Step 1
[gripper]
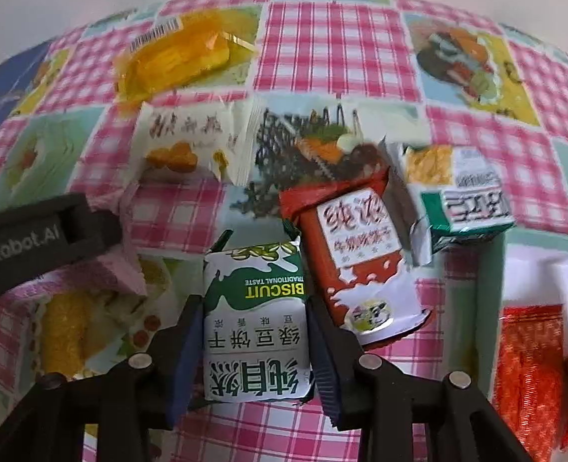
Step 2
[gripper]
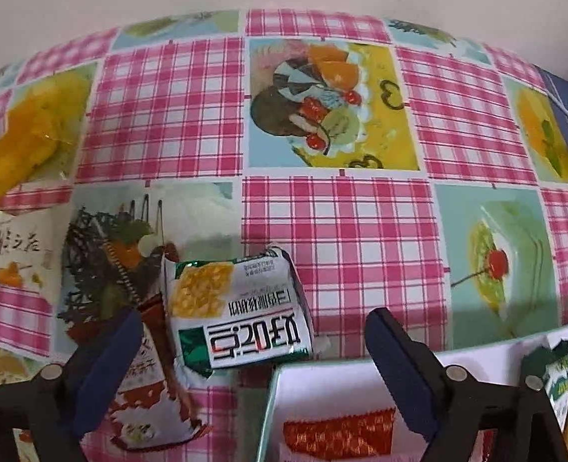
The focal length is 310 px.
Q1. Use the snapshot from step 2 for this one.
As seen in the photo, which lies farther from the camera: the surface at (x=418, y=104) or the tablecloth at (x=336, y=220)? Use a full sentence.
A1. Checking the surface at (x=418, y=104) against the tablecloth at (x=336, y=220), the farther from the camera turns out to be the surface at (x=418, y=104).

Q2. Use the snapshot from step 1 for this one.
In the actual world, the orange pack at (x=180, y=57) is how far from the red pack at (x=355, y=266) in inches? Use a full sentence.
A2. The vector from the orange pack at (x=180, y=57) to the red pack at (x=355, y=266) has a length of 7.2 in.

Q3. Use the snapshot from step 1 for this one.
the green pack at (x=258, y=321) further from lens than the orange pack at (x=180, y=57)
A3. no

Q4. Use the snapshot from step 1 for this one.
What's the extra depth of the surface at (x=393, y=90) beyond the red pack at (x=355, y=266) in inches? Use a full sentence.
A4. The additional distance from the camera to the surface at (x=393, y=90), beyond the red pack at (x=355, y=266), is 2.8 in.

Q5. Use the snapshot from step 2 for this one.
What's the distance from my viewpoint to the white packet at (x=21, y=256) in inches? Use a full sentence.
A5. In camera coordinates, the white packet at (x=21, y=256) has a depth of 5.8 in.

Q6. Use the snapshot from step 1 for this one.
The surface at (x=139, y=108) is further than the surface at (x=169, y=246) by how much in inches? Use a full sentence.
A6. The distance from the camera to the surface at (x=139, y=108) minus the distance to the surface at (x=169, y=246) comes out to 2.0 in.

